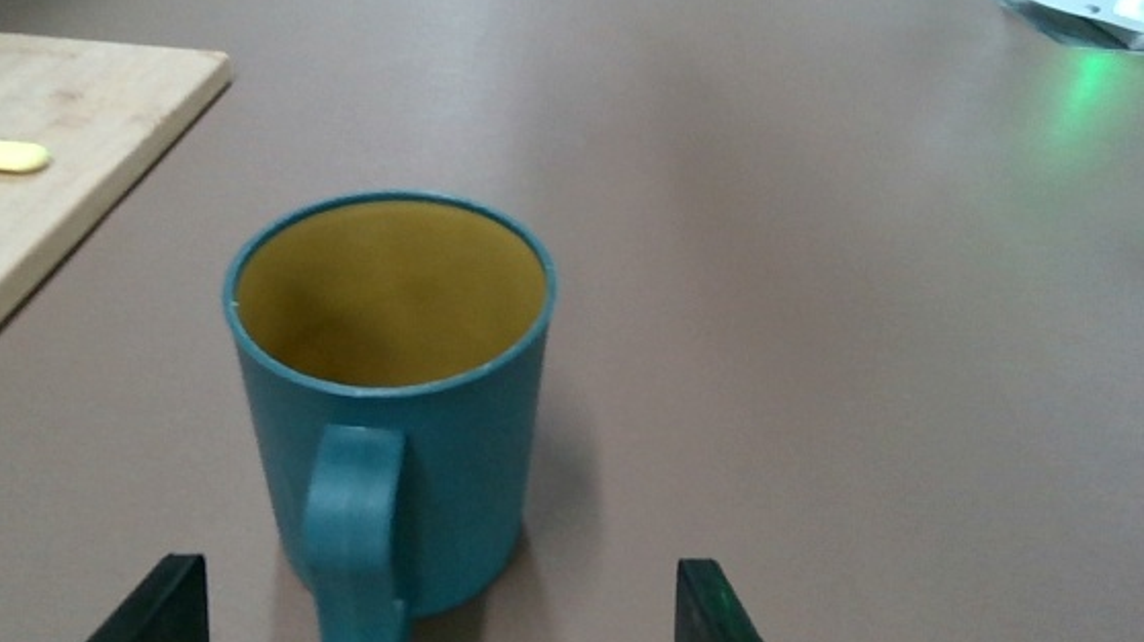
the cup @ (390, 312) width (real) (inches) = 2.7
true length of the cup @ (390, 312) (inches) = 4.5
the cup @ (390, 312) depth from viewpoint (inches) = 9.5
